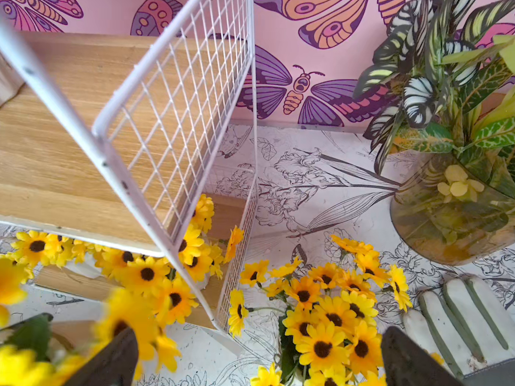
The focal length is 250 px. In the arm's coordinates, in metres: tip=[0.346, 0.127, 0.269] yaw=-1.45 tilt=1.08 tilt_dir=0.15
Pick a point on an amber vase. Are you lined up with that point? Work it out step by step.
Amber vase: pixel (455, 229)
Spot straight below the gripper: (268, 366)
Offset right in the image: about 0.238 m
Offset up in the image: about 0.143 m
Image right, in the arm's axes = (cos(yaw), sin(yaw)) = (cos(-1.45), sin(-1.45)) = (0.121, -0.993)
Image up, in the arm's axes = (-sin(yaw), cos(yaw)) = (0.993, 0.121)
Move = offset right * image right + offset up * image up = 0.238 * (0.121, -0.993) + 0.143 * (0.993, 0.121) = (0.171, -0.219) m
Goal = tip + move = (0.346, 0.127) + (0.171, -0.219) = (0.517, -0.092) m
Distance to move = sqrt(0.171^2 + (-0.219)^2) = 0.278 m
Lined up (within 0.02 m)? 0.278 >= 0.02, so no
